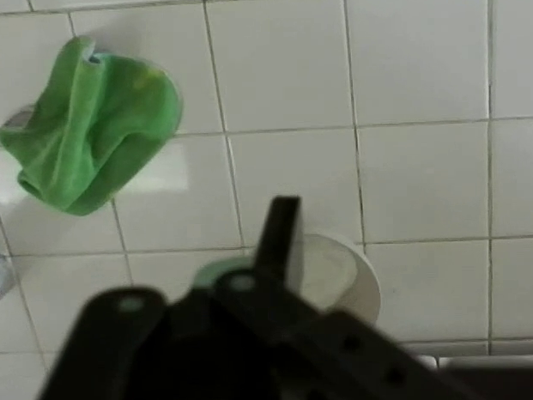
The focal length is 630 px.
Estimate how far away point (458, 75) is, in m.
0.508
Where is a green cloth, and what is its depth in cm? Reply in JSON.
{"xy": [98, 130], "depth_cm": 53.1}
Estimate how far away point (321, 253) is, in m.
0.557
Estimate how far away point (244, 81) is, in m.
0.521
